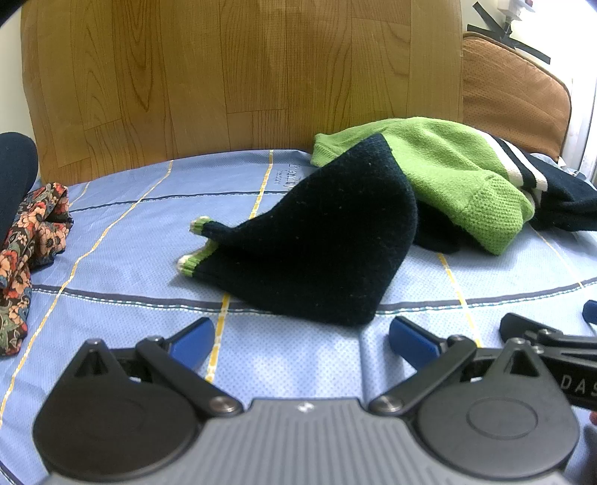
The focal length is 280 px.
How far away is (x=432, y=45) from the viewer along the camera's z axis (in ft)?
1.125

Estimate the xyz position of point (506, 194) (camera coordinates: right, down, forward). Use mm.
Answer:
(178, -53, 194)

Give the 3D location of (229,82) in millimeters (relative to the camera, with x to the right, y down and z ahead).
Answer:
(-115, -262, 354)

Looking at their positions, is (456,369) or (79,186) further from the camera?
(79,186)

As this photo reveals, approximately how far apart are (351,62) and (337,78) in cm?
3.7

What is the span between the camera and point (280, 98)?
38.4cm

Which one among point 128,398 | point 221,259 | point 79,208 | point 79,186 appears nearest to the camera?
point 128,398

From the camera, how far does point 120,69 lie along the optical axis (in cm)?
29.5

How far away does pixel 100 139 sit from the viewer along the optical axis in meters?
0.352

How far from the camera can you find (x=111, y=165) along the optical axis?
38.3 centimetres

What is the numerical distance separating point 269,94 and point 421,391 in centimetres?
43.2

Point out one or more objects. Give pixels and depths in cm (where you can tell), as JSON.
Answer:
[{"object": "crumpled knit sweater", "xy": [429, 168]}, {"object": "floral patterned cloth", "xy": [26, 254]}, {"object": "blue checked sheet", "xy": [131, 243]}, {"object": "wooden headboard", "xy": [224, 75], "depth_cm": 34.6}]

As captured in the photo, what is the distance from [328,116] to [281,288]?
1.139 ft

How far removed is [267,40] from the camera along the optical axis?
323 millimetres

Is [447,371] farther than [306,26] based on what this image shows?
No

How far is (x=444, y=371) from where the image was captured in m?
0.070

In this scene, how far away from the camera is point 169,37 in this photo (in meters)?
0.287

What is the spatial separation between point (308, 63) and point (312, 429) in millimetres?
449
